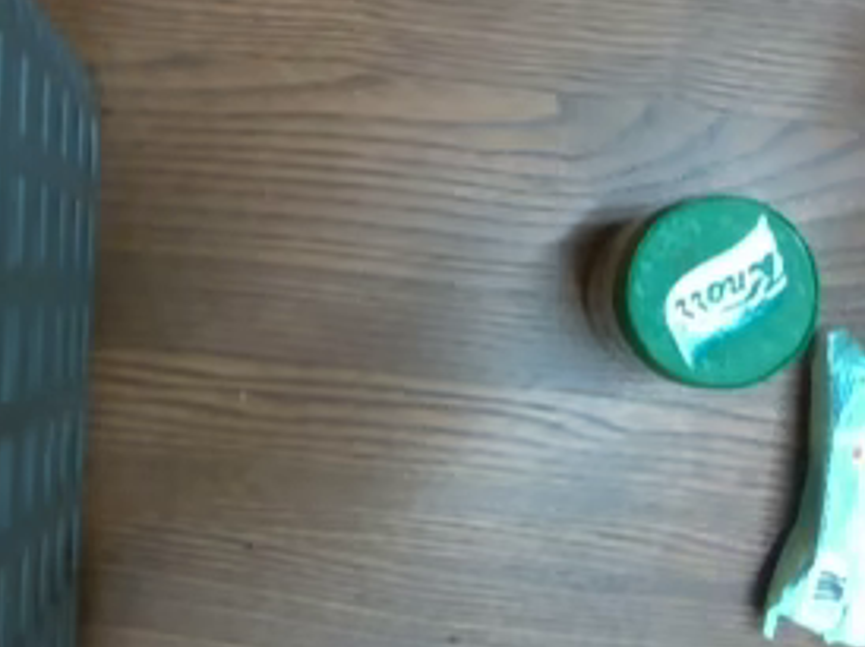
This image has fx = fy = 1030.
Operator: Tell me the width of the green-lidded jar in the real world.
Robot: About 6.8 centimeters.
